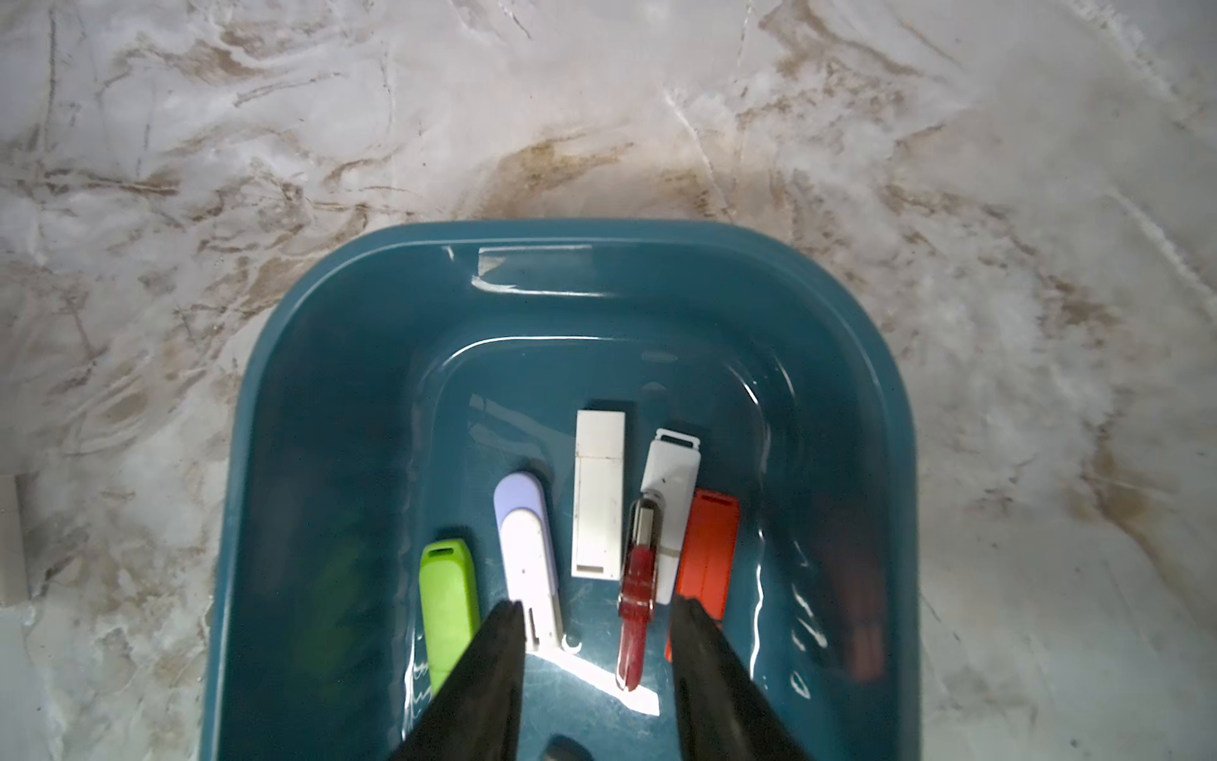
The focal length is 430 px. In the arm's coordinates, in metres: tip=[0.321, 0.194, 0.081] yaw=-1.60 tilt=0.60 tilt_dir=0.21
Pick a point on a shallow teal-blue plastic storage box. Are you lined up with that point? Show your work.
Shallow teal-blue plastic storage box: pixel (433, 357)
Going straight down, the gripper lands at: (623, 563)
Offset right in the picture ≈ -0.077 m
Offset up in the picture ≈ 0.065 m
Picture right, in the arm's axes = (cos(yaw), sin(yaw)) = (cos(-1.60), sin(-1.60)) = (-0.029, -1.000)
Picture up, in the arm's axes = (-sin(yaw), cos(yaw)) = (1.000, -0.029)
Move = offset right * picture right + offset up * picture up = -0.077 * (-0.029, -1.000) + 0.065 * (1.000, -0.029) = (0.067, 0.075) m
Target = tip + move = (0.321, 0.194) + (0.067, 0.075) = (0.388, 0.269) m
Length of the move = sqrt(0.067^2 + 0.075^2) = 0.101 m
Lined up (within 0.02 m)? 0.101 >= 0.02, so no
